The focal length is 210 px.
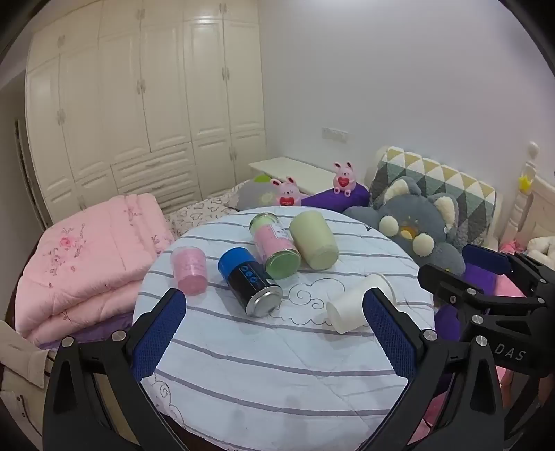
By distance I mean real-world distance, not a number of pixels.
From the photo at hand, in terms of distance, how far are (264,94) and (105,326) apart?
2.234m

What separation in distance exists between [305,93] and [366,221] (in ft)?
3.915

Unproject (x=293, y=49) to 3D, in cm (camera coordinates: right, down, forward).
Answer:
(16.6, -147.2, 129.9)

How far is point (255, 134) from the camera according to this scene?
2.071 metres

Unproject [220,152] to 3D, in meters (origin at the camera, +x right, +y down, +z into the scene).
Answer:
(-0.516, -0.742, 1.963)

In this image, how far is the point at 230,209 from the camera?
1510 millimetres

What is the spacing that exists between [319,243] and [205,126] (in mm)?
1827

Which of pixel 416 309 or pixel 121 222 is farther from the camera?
pixel 121 222

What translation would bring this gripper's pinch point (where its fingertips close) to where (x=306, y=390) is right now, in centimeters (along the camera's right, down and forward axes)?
(4.1, 16.3, 7.3)

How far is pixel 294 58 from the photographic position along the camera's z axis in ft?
4.393

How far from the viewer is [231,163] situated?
6.843 feet

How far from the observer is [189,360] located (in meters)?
0.238

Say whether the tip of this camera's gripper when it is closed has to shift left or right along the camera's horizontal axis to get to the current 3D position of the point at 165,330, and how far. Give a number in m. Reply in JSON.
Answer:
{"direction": "left", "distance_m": 0.050}

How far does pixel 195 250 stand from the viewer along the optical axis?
1.207ft

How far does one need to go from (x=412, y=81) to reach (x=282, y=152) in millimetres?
1412

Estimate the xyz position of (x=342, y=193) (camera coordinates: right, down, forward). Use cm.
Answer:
(33.5, -16.7, 98.2)

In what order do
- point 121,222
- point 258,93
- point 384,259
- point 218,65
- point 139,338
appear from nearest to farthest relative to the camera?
point 139,338 → point 384,259 → point 121,222 → point 218,65 → point 258,93

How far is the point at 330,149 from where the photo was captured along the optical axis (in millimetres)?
1487

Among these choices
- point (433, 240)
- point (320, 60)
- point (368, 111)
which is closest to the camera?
point (433, 240)

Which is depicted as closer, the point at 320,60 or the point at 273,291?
the point at 273,291

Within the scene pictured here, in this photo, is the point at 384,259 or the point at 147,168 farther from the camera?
the point at 147,168

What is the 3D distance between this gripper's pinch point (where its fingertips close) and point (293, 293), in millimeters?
230

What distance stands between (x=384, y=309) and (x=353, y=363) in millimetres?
209

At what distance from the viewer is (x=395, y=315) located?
0.256 feet

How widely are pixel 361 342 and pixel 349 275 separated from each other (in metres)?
0.139

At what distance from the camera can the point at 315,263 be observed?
375 mm

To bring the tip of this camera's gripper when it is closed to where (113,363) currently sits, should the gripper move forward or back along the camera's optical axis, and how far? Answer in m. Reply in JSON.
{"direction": "back", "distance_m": 0.084}
